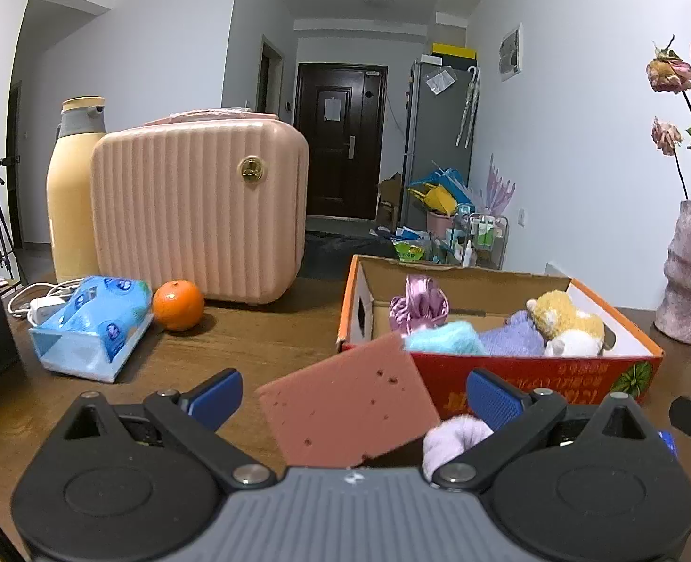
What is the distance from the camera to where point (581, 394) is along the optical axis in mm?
258

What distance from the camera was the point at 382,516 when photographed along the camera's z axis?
4.8cm

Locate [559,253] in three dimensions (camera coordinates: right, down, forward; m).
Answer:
(0.910, -0.118, 1.303)

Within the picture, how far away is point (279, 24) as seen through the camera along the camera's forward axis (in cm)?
317.1

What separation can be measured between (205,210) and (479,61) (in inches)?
118.50

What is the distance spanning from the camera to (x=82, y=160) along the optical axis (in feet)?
1.346

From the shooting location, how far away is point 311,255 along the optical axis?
4.216 ft

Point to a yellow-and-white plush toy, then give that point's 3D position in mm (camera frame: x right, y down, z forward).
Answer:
(565,324), at (256, 50, 352)

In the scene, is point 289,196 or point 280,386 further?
point 289,196

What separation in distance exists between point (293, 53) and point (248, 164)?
461.3 centimetres

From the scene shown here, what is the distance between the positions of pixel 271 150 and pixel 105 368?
289mm

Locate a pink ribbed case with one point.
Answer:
[202, 210]

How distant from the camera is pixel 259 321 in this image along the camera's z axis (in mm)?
424

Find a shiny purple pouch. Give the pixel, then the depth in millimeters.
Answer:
(419,302), 381 millimeters

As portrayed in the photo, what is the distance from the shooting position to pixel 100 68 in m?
2.162

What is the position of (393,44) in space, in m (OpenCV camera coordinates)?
(0.614, -3.141, 3.892)

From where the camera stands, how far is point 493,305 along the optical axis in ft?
1.554

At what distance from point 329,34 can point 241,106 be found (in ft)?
7.274

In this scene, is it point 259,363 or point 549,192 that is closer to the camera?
point 259,363

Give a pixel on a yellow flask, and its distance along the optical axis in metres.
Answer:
(73, 192), 0.414 metres

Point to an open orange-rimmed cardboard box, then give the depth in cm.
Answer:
(523,376), 25.2 cm

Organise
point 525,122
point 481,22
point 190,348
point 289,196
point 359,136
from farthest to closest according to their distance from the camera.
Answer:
point 359,136 > point 481,22 > point 525,122 > point 289,196 > point 190,348

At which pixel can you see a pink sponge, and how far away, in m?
(353, 413), 0.208 m
